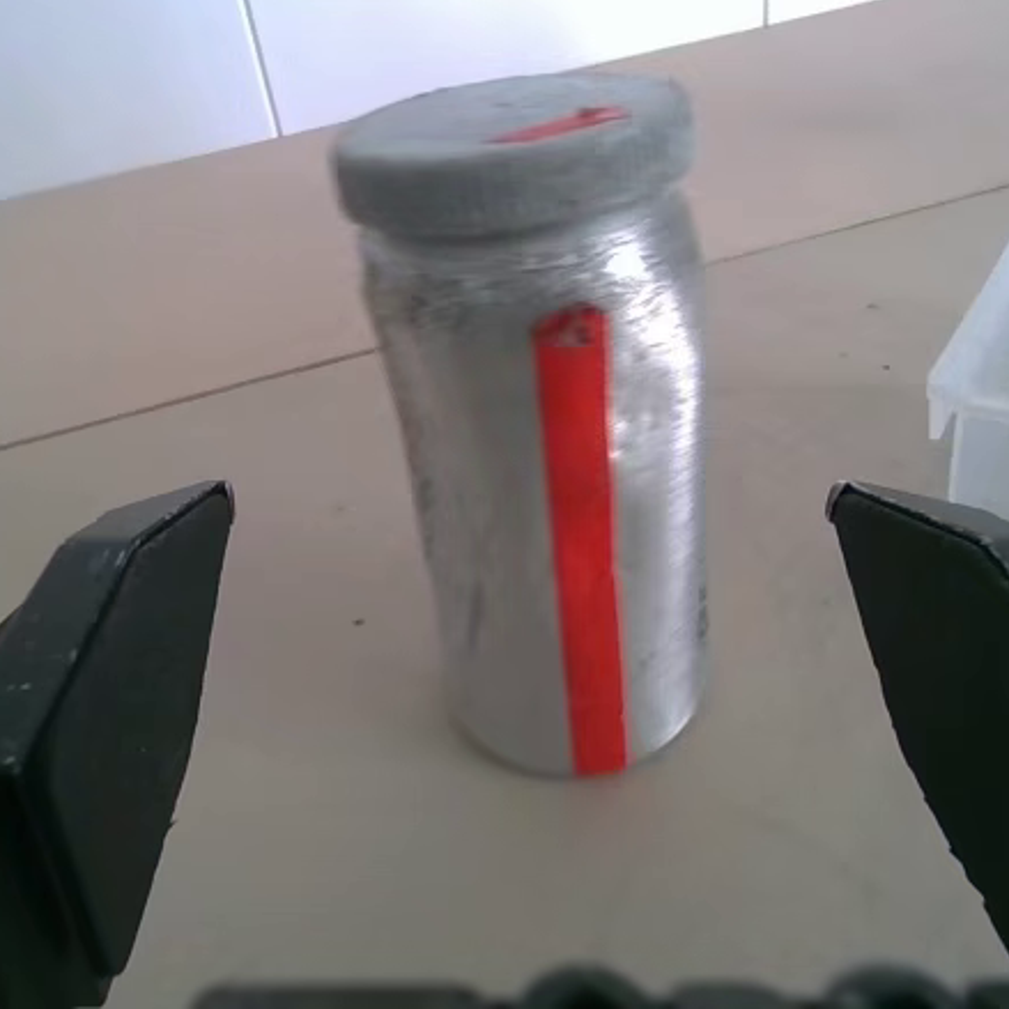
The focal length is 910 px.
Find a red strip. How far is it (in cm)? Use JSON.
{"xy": [580, 532], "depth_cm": 14.3}
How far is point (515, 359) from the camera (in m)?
0.128
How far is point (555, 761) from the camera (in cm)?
16.8
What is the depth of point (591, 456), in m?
0.136
